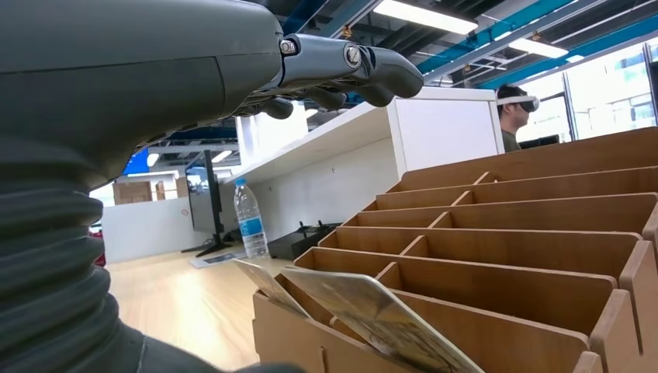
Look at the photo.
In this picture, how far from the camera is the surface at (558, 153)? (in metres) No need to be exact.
About 0.19 metres
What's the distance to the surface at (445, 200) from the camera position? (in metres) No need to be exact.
About 0.23 metres
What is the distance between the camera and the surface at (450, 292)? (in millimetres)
About 152 millimetres
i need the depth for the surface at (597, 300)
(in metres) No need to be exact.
About 0.11 metres
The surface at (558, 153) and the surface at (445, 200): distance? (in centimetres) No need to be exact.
About 7 centimetres
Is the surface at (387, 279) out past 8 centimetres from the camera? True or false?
True
